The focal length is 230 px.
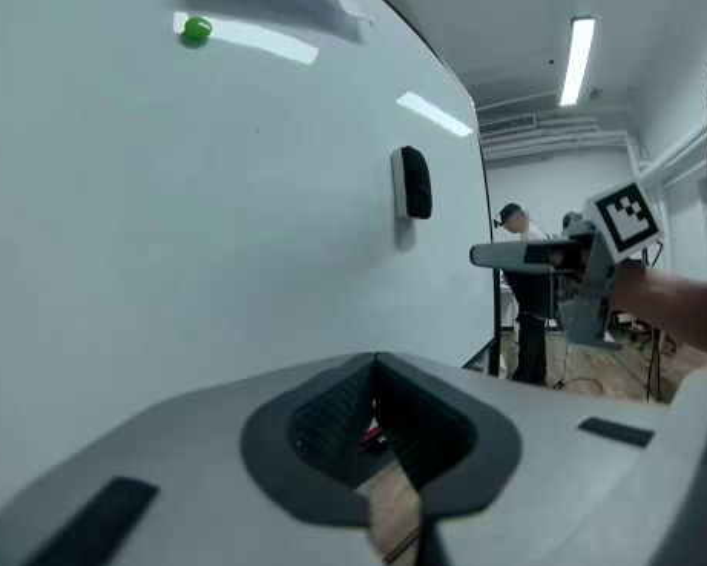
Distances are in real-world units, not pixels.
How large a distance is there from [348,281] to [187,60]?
0.941 ft

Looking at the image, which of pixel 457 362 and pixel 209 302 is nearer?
pixel 209 302

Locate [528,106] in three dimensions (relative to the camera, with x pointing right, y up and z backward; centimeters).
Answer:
(278.2, 270.0, -239.2)

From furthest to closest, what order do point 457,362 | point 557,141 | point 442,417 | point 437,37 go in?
point 557,141 > point 437,37 > point 457,362 > point 442,417

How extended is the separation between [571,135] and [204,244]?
15.183 feet

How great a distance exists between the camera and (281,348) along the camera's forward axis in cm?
21.8

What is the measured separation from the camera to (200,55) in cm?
13.3

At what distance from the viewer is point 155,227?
5.60 inches

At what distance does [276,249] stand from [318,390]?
0.158 metres

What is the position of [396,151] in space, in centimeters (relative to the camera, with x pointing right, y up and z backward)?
(6.5, 20.1, -31.1)

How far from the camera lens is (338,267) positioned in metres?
0.260

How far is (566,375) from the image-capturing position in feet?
5.474

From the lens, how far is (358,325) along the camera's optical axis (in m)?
0.282

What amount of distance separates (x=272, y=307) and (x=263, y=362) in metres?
0.052

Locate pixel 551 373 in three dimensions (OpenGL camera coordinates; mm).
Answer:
(1895, -971, -1797)

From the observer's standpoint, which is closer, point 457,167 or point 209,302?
point 209,302

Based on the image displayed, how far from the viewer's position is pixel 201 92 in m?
0.144

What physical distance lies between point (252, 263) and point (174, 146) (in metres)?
0.120

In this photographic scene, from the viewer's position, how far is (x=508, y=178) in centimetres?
320.3

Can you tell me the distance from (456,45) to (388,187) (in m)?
3.121

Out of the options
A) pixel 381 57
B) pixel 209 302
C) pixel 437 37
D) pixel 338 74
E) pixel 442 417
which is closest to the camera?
pixel 442 417

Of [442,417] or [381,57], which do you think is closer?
[442,417]

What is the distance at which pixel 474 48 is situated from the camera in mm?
1648
